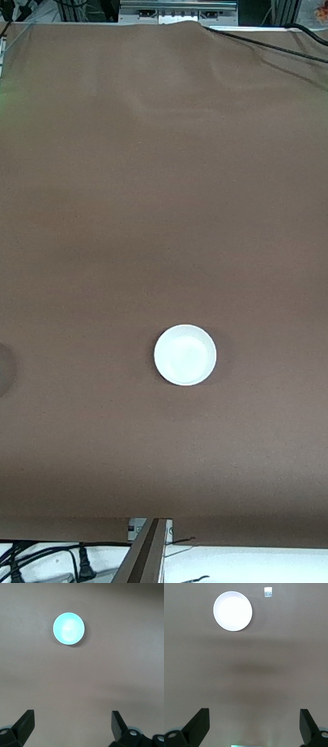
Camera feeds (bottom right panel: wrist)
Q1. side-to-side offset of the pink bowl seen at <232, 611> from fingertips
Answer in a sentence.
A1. Lining my fingers up with the pink bowl seen at <232, 611> takes a sideways move of 9.9 centimeters to the left.

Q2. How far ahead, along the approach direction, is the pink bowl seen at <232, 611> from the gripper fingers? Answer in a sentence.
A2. Counting only the direction the gripper points, the pink bowl seen at <232, 611> is ahead of the jaw tips by 36.6 centimeters.

